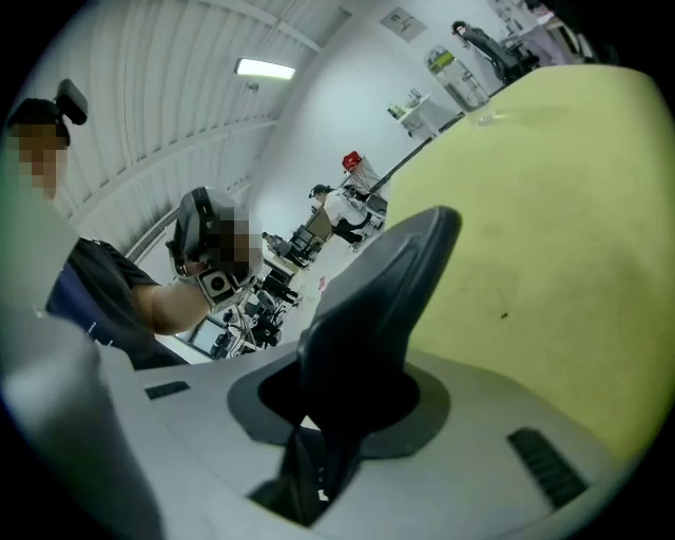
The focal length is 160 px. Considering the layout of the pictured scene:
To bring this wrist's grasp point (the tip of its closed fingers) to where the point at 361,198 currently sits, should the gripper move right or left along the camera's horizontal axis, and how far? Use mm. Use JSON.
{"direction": "right", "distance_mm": 301}

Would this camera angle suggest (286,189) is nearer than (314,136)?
No

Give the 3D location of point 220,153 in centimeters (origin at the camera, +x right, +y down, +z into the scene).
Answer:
(-225.7, -214.3, 226.6)

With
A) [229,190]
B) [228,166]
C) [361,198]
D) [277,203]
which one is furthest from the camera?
[277,203]

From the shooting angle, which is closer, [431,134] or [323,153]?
[431,134]

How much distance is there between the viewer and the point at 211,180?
2611mm

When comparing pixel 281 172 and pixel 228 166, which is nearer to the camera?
pixel 228 166

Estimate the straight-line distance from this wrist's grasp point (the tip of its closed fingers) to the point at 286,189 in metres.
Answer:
4.843

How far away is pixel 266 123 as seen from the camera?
97.92 inches

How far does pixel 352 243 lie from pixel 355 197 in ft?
2.391

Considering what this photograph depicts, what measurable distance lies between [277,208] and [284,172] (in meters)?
1.263

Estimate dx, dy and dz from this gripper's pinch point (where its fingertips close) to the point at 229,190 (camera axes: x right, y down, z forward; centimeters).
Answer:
(-294.7, -207.6, 347.8)

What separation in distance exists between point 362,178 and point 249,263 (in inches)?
148.87

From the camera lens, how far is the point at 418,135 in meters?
2.362

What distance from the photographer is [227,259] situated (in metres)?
0.183

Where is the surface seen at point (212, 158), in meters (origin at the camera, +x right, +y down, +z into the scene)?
(-2.339, -1.975, 2.163)

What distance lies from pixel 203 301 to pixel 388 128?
3.678 metres

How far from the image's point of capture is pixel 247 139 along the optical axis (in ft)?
8.703

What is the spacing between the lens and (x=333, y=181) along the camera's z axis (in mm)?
3680

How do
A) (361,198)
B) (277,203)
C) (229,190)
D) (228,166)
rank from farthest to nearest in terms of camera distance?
(277,203)
(229,190)
(228,166)
(361,198)

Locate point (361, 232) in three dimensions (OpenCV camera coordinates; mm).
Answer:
(337, -496, 2375)

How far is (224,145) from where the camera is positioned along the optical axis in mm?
2168

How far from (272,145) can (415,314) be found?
469.6 centimetres

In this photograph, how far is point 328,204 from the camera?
6.834 feet

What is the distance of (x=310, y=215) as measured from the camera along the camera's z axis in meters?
4.688

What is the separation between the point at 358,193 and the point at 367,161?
1704 mm
